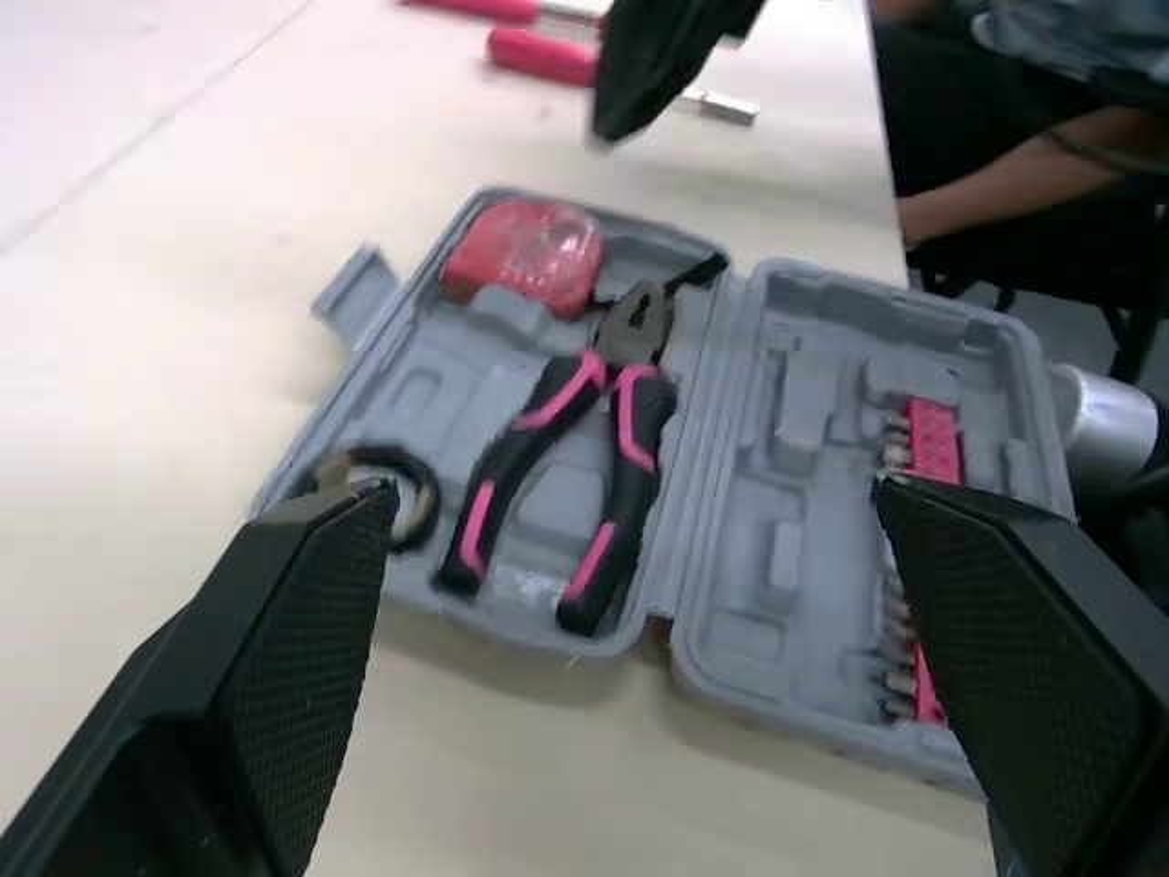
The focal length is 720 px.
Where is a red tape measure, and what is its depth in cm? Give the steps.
Position in the image: (528, 256)
Edge pixels: (461, 240), (597, 267)
Apparent span = sqrt((597 - 461)**2 + (267 - 240)**2) = 139 px
Real span ~ 5.7 cm
Distance = focal length * real span / apparent span = 720 * 5.7 / 139 = 29.5 cm
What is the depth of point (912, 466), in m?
0.244
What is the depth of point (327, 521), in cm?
7.8
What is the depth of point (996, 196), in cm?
86.0
